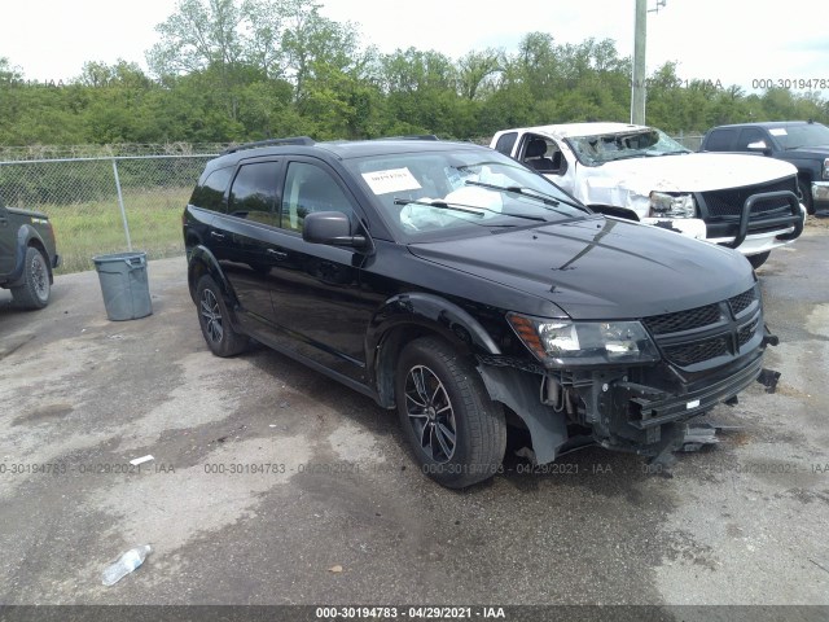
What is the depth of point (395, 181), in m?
4.188
